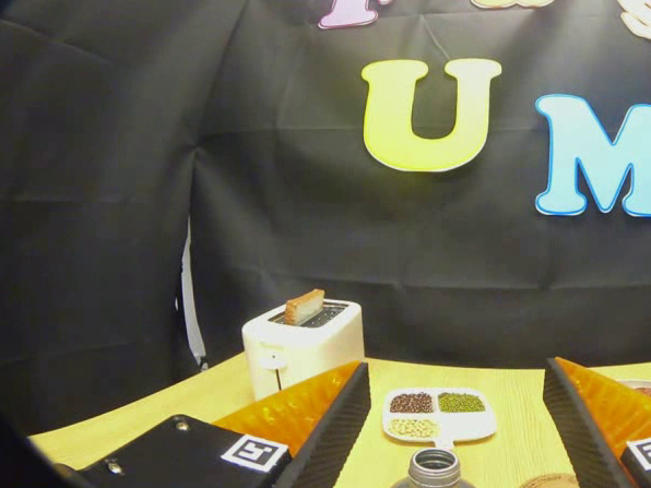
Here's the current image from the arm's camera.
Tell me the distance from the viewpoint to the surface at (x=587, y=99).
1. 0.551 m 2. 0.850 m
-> 1.
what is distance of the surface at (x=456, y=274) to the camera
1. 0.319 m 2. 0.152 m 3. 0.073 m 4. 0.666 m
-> 4.
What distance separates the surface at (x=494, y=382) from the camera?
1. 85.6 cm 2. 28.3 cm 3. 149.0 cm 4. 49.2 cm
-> 4.
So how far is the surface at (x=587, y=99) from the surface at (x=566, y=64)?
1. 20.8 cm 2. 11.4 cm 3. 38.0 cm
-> 2.
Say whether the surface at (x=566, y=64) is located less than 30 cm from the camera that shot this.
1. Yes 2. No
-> 2.
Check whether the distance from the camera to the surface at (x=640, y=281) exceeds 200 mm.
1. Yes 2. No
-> 1.
